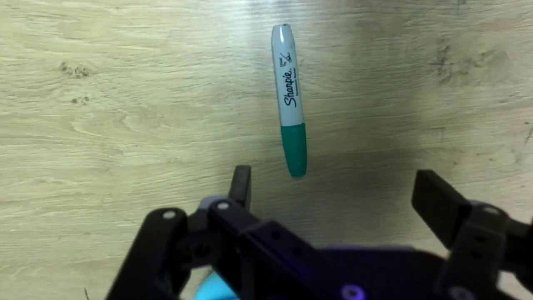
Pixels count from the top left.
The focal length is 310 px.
Depth comparison of the pen and the bowl: the farther is the bowl.
The width across the pen works out to 2.1 cm.
The object referred to as the pen is roughly 14.2 cm long.
The pen @ (290, 100) and the bowl @ (215, 288) are 21.0 cm apart.
